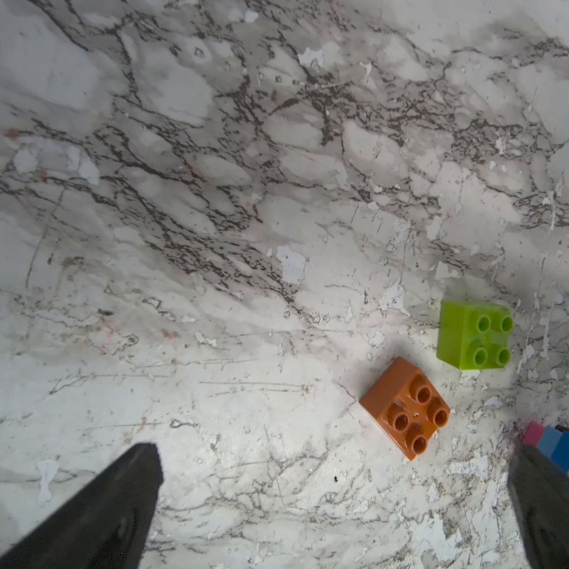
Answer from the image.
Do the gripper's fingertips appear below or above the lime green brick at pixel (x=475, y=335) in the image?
below
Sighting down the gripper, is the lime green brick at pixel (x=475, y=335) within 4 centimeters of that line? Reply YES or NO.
NO
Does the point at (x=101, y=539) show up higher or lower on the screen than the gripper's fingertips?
lower
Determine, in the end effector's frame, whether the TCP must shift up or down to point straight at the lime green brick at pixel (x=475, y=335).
down
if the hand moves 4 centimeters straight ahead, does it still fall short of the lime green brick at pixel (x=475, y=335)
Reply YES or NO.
YES
